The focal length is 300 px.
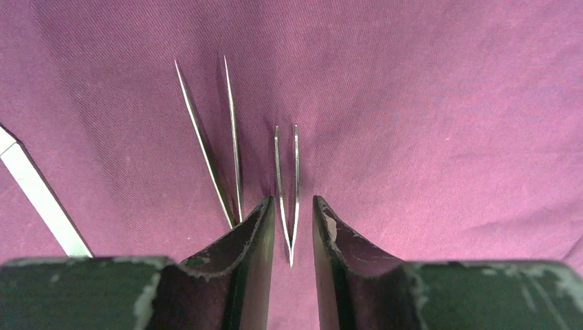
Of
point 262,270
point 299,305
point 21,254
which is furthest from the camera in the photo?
point 299,305

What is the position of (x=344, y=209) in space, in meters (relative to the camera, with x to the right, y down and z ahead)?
(0.027, 0.024, 0.166)

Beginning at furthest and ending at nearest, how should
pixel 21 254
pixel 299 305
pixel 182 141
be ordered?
1. pixel 299 305
2. pixel 21 254
3. pixel 182 141

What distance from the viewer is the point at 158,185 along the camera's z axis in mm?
138

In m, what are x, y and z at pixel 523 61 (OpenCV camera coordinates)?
(0.100, -0.046, 0.130)

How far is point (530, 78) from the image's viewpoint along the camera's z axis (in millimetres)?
135

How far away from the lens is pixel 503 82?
5.29 inches

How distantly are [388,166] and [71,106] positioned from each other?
14.0cm

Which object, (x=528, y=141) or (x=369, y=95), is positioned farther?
(x=528, y=141)

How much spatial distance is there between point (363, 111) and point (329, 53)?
1.20 inches

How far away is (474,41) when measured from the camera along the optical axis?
0.396ft

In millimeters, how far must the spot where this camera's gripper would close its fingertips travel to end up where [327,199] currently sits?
22

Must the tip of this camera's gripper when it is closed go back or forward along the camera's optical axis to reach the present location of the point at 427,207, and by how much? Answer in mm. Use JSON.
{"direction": "forward", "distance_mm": 27}

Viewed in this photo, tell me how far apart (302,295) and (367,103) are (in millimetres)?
146

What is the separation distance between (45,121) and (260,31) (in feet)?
0.29

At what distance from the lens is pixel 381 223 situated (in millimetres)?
178

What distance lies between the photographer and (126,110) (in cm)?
11.5

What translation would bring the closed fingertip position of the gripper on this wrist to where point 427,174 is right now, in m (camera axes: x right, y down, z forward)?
(0.073, -0.014, 0.011)

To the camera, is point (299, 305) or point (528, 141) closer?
point (528, 141)

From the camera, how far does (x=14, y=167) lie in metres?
0.12

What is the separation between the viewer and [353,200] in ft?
0.54

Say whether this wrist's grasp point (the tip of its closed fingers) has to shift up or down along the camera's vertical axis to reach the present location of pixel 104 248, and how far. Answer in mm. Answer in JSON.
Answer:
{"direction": "down", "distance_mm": 25}

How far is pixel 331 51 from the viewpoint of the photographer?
114mm

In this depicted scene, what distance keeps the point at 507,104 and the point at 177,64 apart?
150 mm

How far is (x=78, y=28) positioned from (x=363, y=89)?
0.10 m

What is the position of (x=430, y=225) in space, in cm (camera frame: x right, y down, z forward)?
(8.4, 3.8, 18.7)

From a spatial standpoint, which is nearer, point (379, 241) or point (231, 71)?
point (231, 71)
